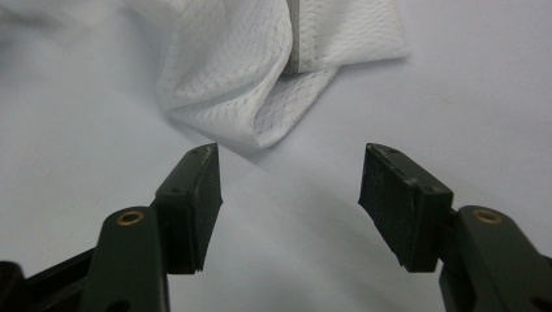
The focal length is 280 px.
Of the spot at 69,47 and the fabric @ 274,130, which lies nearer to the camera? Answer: the fabric @ 274,130
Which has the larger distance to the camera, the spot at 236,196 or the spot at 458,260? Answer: the spot at 236,196
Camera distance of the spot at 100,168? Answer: approximately 17.2 cm
